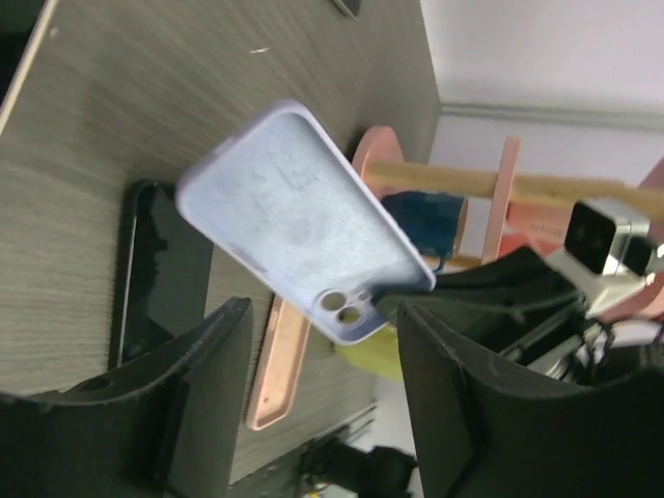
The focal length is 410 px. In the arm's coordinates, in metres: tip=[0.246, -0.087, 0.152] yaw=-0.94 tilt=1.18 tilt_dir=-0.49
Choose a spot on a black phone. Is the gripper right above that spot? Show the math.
Black phone: pixel (164, 256)
Where the gripper would land: (67, 236)
Error right in the image ≈ 0.050 m
Error up in the image ≈ -0.033 m
Image right, in the arm's axes = (cos(yaw), sin(yaw)) = (cos(-0.94), sin(-0.94)) = (0.590, -0.808)
Image up, in the arm's axes = (-sin(yaw), cos(yaw)) = (0.808, 0.590)
Move = error right × image right + error up × image up = 0.050 × (0.590, -0.808) + (-0.033) × (0.808, 0.590) = (0.003, -0.060) m
New position = tip + move = (0.246, -0.087) + (0.003, -0.060) = (0.249, -0.147) m
Length of the move = √(0.003² + (-0.060)²) = 0.060 m
Lined up (within 0.02 m)? 0.060 ≥ 0.02, so no
